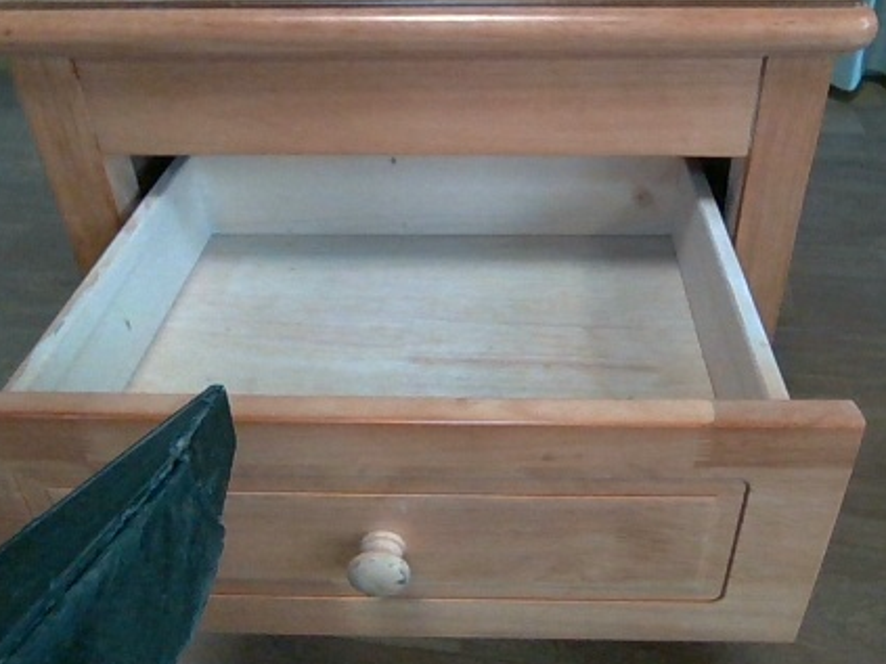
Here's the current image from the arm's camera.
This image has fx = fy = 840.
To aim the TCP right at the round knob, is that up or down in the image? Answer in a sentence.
To point straight at the round knob, the robot's hand shifts in its camera picture down.
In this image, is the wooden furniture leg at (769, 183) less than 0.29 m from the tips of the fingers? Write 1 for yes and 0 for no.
0
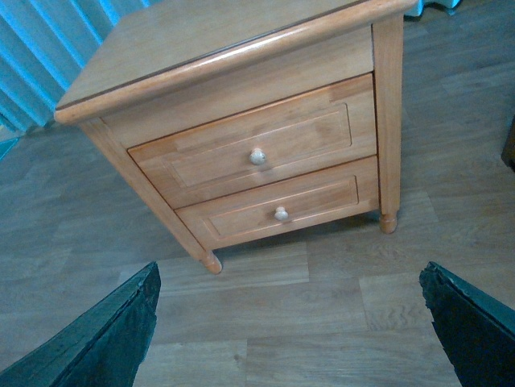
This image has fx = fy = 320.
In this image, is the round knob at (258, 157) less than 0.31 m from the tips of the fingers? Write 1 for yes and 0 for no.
0
